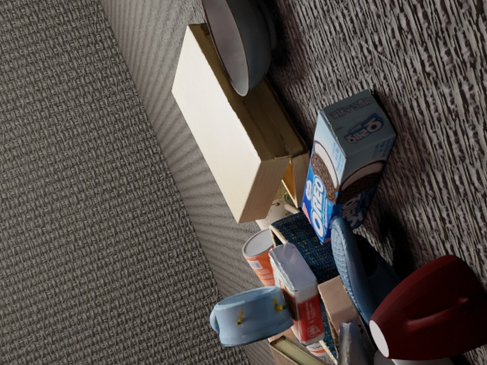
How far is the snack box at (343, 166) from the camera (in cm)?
78.6
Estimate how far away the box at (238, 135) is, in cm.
103.7
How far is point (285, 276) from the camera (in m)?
1.123
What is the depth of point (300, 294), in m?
0.915
